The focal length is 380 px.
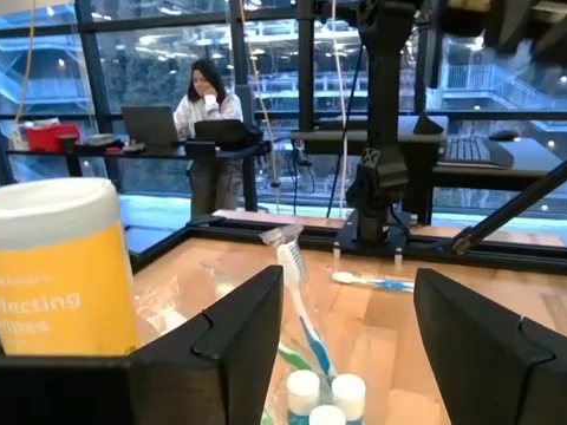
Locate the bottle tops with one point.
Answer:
[315, 396]

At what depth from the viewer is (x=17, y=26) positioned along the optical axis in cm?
381.1

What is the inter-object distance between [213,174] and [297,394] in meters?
2.182

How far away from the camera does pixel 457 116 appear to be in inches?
122.11

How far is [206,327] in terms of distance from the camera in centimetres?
6.9

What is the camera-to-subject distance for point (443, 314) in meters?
0.084

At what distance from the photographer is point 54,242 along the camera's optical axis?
0.954ft

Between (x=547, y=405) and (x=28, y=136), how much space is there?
2.943m

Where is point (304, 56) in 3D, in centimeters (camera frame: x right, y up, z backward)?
(6.4, 46.9, -114.6)

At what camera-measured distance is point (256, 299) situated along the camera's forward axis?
0.270 ft

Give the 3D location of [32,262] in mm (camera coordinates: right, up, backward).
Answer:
(-180, -36, -288)

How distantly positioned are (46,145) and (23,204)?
100.59 inches

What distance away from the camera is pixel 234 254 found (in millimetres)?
709

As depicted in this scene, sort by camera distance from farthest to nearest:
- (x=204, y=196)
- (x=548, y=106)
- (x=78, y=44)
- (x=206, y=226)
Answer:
(x=78, y=44), (x=548, y=106), (x=204, y=196), (x=206, y=226)

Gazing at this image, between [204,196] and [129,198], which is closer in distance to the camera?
[204,196]

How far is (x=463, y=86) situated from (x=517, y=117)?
1.657ft

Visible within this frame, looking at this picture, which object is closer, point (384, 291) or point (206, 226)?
point (384, 291)

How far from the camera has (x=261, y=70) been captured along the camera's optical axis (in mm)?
3412
